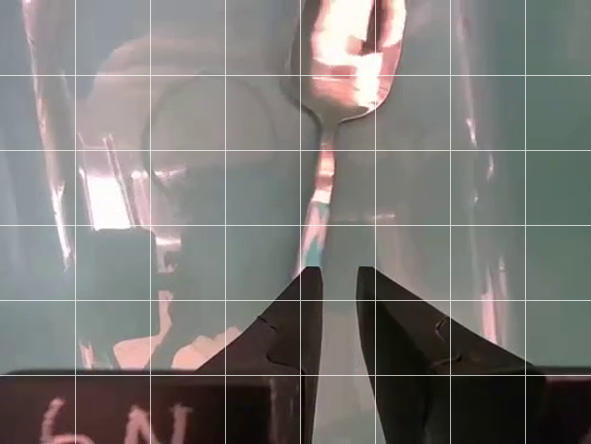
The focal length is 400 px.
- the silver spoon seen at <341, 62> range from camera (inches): 5.5
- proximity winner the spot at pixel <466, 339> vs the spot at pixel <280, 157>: spot at pixel <466, 339>
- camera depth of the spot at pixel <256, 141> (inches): 5.5
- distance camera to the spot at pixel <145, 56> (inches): 5.1
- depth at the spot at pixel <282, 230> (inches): 5.6
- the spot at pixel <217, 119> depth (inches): 5.4
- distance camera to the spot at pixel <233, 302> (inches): 5.5
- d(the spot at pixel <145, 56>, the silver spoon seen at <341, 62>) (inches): 2.6
